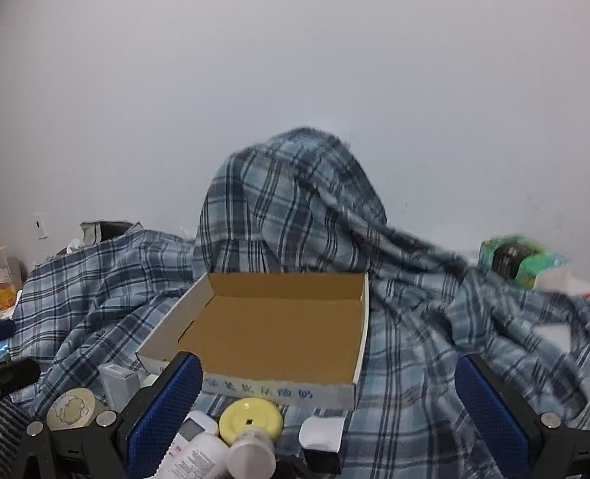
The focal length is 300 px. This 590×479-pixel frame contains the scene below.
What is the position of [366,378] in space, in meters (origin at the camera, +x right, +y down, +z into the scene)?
(0.070, 0.138, 0.270)

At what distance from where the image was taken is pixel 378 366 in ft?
0.924

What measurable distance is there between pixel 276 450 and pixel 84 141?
2.610 feet

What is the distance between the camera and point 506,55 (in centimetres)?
35.0

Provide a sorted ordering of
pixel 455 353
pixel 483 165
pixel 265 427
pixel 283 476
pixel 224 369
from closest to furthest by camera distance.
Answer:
pixel 283 476 < pixel 265 427 < pixel 455 353 < pixel 224 369 < pixel 483 165

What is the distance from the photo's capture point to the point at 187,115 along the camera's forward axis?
1.754 feet

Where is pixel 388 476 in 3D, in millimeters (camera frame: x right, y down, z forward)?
(65, 175, 163)

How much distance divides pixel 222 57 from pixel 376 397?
0.581m

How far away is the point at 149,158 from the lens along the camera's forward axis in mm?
585

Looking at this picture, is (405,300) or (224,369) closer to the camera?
(224,369)

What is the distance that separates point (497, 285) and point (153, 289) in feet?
1.715

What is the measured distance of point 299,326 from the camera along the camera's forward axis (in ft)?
1.193

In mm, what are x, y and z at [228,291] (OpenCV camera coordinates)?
(-101, 77, 443)

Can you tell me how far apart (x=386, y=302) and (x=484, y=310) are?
12.3 cm

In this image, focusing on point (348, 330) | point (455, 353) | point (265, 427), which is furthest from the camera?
point (348, 330)

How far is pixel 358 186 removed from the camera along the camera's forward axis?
414 mm

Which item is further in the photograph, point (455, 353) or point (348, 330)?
point (348, 330)

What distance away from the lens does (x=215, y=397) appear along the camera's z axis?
0.269 m

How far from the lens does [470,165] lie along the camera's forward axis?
1.456ft

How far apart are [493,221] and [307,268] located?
35.5 centimetres

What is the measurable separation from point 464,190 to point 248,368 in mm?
445

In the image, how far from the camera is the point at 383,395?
0.806 feet

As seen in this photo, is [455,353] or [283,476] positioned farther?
[455,353]
